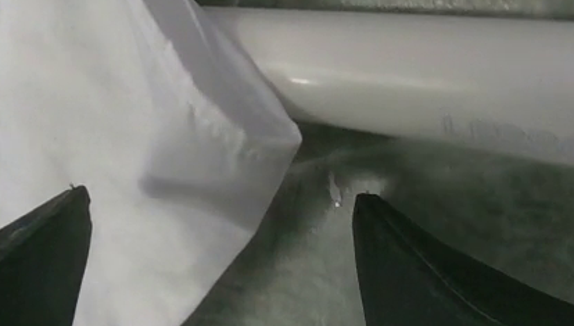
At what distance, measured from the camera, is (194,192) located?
0.487 ft

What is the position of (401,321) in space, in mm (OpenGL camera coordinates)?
(19, -26, -105)

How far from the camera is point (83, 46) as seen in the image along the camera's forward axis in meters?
0.156

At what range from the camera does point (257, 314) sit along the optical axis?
0.637ft

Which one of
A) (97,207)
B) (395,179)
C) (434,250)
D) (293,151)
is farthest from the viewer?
(97,207)

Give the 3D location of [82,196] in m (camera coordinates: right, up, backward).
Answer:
(-0.047, -0.008, -0.136)

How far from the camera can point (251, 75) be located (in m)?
0.131

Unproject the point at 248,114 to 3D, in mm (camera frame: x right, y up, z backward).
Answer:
(-8, 11, -128)

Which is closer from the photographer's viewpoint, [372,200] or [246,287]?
[372,200]

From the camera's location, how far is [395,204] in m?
0.155

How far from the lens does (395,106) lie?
0.389 ft

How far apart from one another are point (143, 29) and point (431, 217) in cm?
8.2

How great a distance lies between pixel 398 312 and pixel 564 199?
0.165 ft

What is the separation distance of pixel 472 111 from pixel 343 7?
0.171 feet

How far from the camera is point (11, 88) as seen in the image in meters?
0.182

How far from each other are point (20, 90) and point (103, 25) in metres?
0.050

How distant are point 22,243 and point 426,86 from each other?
78mm

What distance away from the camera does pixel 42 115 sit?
0.177 m

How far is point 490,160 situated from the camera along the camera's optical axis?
13.9 centimetres

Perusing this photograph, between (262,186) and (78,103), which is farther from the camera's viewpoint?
(78,103)

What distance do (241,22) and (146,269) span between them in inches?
3.10

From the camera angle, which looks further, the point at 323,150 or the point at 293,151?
the point at 323,150

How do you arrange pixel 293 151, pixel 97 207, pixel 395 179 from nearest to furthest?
pixel 293 151, pixel 395 179, pixel 97 207
